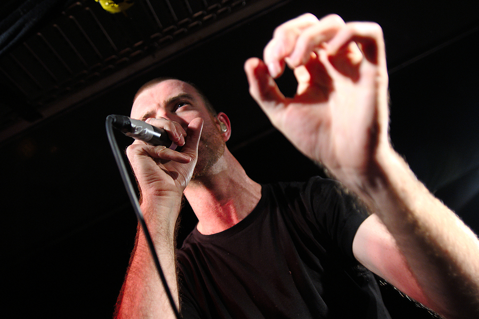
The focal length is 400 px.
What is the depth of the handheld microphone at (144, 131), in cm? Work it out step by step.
Edges: (106, 118), (181, 146)
Real size across the view ~ 12.1 cm
Apparent size = sqrt((181 - 106)**2 + (146 - 118)**2) = 80 px
Depth = focal length * real size / apparent size = 400 * 12.1 / 80 = 60.5 cm
